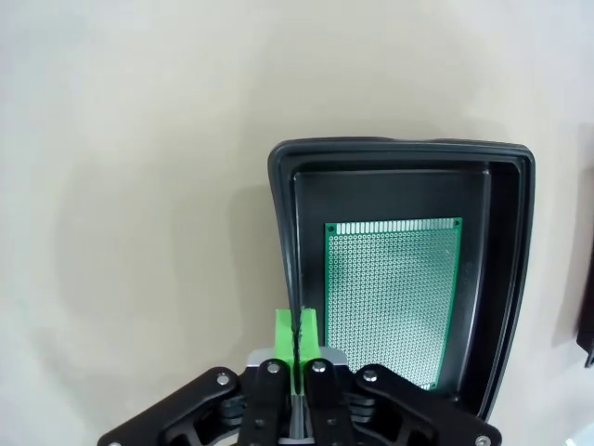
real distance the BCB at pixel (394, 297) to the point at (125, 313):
153 millimeters.
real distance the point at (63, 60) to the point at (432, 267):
239 millimeters.
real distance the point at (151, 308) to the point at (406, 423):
140 millimeters.
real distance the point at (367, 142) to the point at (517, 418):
304 millimeters.
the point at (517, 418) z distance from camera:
234 millimeters.
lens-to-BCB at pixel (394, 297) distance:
183 millimeters.
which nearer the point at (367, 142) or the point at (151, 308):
The point at (367, 142).
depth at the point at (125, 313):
166 millimeters.
